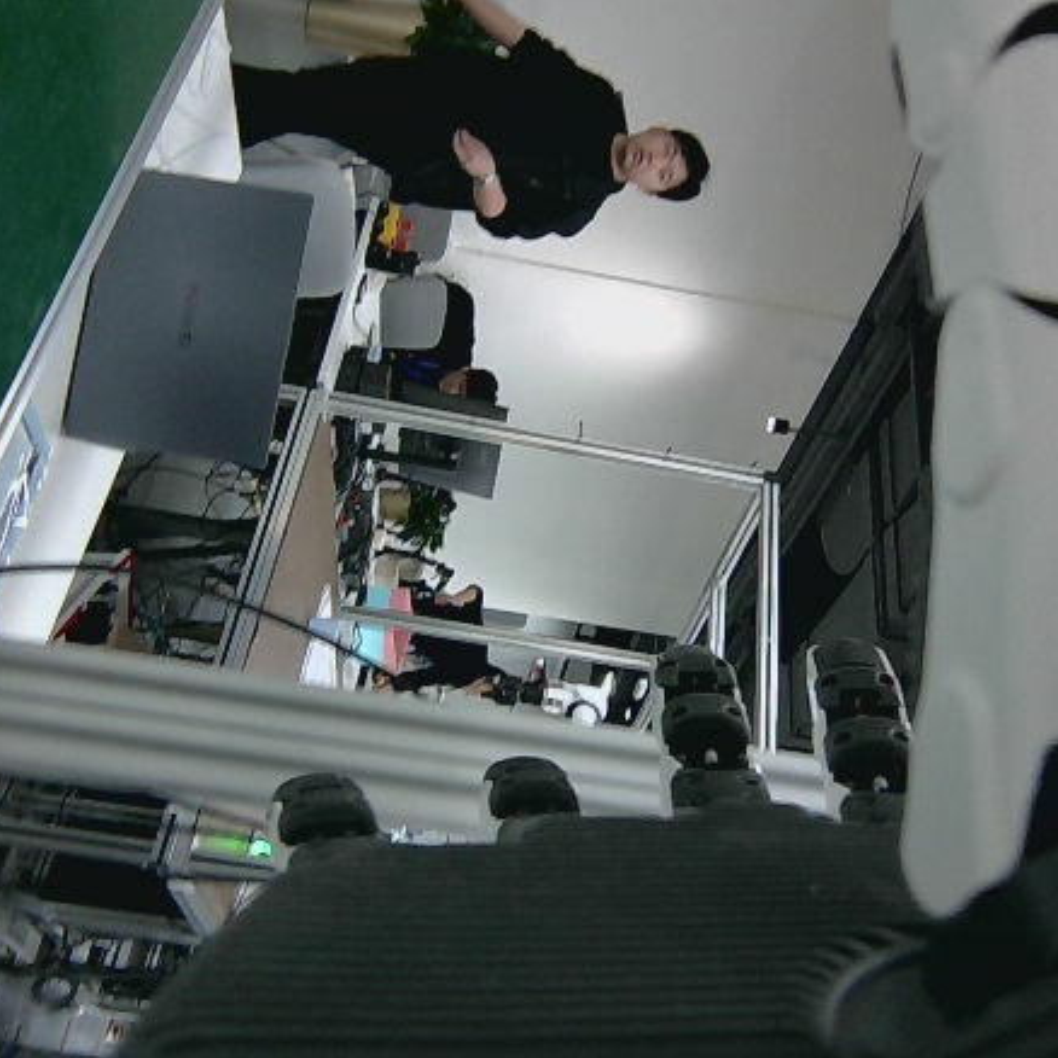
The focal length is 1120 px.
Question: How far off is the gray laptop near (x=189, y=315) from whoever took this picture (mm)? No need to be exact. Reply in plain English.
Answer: Measured from the camera, the gray laptop near (x=189, y=315) is 1206 mm away.

